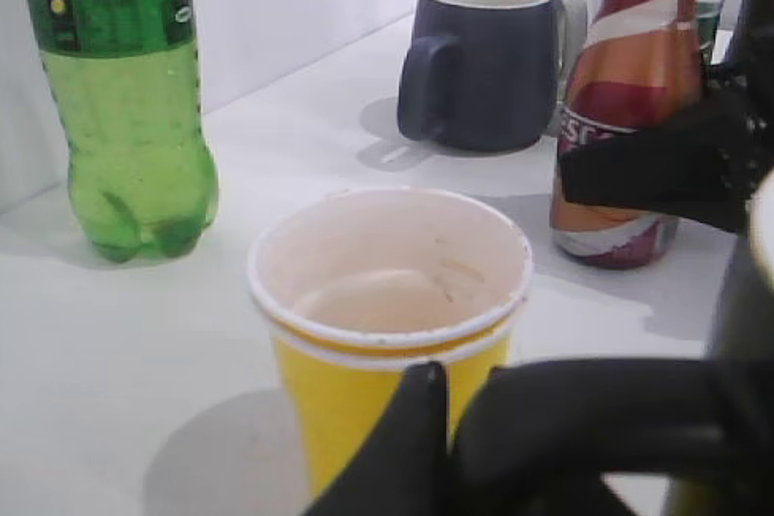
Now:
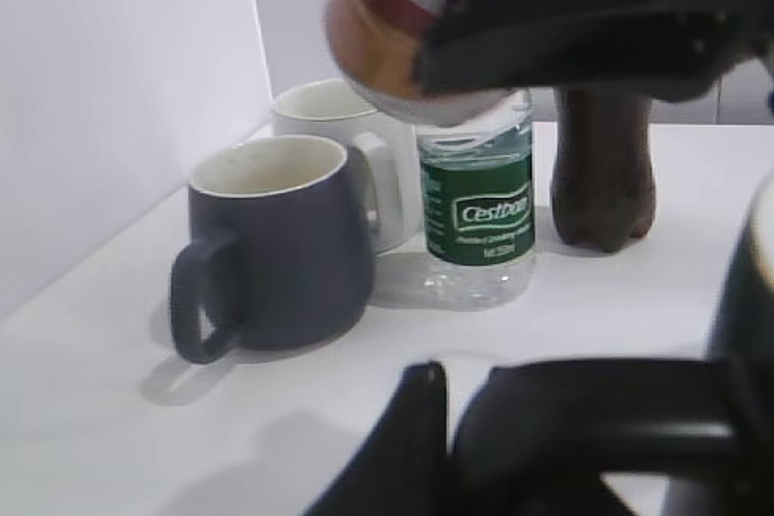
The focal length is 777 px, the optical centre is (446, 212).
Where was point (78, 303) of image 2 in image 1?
[299, 95]
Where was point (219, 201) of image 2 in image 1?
[447, 9]
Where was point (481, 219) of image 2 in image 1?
hidden
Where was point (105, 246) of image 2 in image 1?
[316, 61]
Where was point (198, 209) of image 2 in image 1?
[426, 16]
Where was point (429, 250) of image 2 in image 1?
hidden
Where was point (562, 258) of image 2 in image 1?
hidden
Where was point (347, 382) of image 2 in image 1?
[523, 181]
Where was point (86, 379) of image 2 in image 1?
[311, 144]
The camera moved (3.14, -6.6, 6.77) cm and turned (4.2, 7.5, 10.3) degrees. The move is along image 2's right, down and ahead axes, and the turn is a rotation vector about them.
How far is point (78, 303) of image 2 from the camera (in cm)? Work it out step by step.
In image 1: (299, 95)
Lens distortion: small
Corrected for the turn = (299, 95) rotated by (-4.2, -7.5, -10.3) degrees = (178, 188)
Disparity in y = 188 - 303 = -115 px
Pixels from centre = 188 - 212 = -24 px
Depth = (focal length * move down - pixels from centre * move ahead) / disparity = (777 * (-6.6) - (-24) * 6.77) / (-115) = (-5128.2 - (-162.48)) / (-115) = -4965.72 / (-115) = 43.2 cm
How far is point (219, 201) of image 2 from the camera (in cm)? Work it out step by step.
In image 1: (447, 9)
Lens distortion: small
Corrected for the turn = (447, 9) rotated by (-4.2, -7.5, -10.3) degrees = (315, 79)
Disparity in y = 79 - 201 = -122 px
Pixels from centre = 79 - 212 = -133 px
Depth = (focal length * move down - pixels from centre * move ahead) / disparity = (777 * (-6.6) - (-133) * 6.77) / (-122) = (-5128.2 - (-900.41)) / (-122) = -4227.79 / (-122) = 34.7 cm
